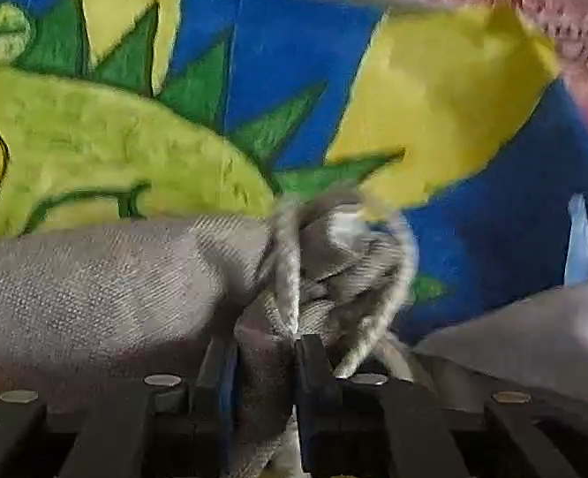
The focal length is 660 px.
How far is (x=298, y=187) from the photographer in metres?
0.264

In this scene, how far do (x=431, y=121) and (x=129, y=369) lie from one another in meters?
0.212

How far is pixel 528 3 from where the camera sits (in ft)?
1.176

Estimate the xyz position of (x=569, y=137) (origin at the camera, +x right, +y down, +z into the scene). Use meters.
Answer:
(0.122, -0.043, 0.273)

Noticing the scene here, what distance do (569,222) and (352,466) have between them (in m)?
0.184

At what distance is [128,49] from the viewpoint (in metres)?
0.285

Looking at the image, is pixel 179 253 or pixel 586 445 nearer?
pixel 586 445

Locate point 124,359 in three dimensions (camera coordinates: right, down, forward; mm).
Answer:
(-37, 27, 140)

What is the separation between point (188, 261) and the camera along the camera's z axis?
0.143 m

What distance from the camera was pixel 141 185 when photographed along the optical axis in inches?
9.61

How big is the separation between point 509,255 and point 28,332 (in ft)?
0.618

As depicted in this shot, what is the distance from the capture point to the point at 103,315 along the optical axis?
0.139m

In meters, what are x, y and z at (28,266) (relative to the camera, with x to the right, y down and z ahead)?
(-0.060, 0.007, 0.142)

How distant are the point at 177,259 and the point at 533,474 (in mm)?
91

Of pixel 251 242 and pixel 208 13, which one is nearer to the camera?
pixel 251 242

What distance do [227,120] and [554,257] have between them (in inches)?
5.73

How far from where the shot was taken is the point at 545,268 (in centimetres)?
24.6

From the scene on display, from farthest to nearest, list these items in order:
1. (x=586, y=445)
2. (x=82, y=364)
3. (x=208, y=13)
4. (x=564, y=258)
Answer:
(x=208, y=13)
(x=564, y=258)
(x=82, y=364)
(x=586, y=445)

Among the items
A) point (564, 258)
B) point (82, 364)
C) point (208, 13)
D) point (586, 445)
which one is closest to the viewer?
point (586, 445)

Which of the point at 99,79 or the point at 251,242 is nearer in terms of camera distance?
the point at 251,242

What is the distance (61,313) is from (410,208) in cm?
17.0

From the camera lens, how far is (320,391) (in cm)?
10.6

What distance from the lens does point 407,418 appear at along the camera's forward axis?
3.59 inches
